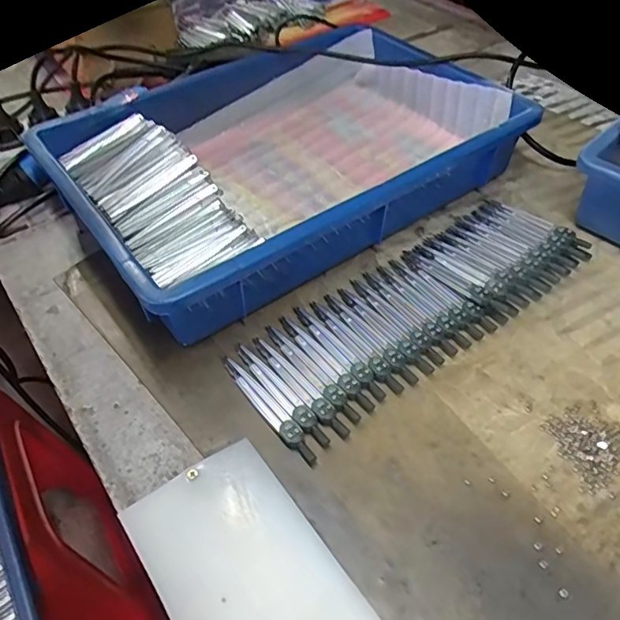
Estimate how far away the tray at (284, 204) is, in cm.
51.6
